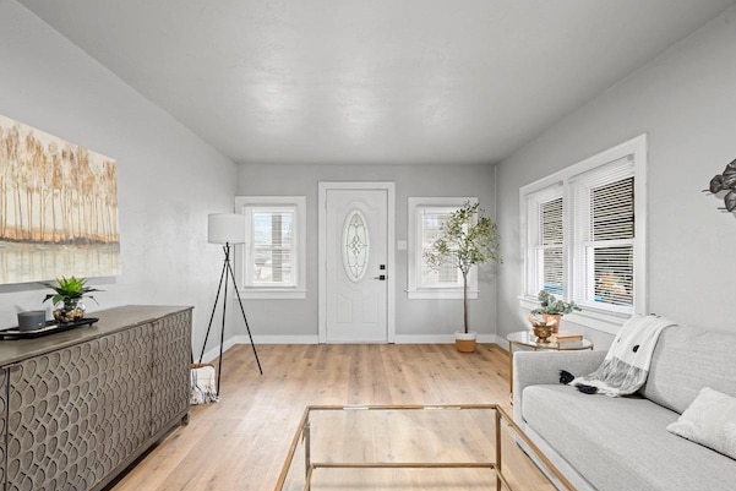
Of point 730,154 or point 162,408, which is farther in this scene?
point 162,408

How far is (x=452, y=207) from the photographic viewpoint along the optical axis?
619cm

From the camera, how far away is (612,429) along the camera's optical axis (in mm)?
2019

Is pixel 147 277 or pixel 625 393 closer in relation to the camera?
pixel 625 393

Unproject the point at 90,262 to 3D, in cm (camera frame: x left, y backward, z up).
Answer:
(175, -279, -11)

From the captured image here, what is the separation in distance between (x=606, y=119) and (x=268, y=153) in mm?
3717

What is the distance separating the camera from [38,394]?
1796mm

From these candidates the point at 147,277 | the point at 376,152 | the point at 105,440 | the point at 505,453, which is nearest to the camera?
the point at 105,440

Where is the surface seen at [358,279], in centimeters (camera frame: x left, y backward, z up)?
(14, -617, -48)

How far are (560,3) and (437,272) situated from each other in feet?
14.0

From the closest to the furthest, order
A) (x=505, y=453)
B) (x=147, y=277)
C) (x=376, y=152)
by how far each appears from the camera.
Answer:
(x=505, y=453)
(x=147, y=277)
(x=376, y=152)

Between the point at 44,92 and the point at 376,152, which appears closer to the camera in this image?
the point at 44,92

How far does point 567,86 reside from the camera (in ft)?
11.1

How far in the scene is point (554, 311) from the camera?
12.1ft

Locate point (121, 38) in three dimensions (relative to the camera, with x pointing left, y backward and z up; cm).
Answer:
(145, -262, 122)

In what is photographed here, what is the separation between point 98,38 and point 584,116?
11.9 feet

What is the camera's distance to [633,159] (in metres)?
3.22

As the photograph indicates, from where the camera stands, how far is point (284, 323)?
615 centimetres

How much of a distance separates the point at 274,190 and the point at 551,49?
13.7ft

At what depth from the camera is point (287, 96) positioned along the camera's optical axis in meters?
3.58

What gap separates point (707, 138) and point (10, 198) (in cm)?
368

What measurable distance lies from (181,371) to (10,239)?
145 cm

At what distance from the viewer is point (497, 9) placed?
2.33 m
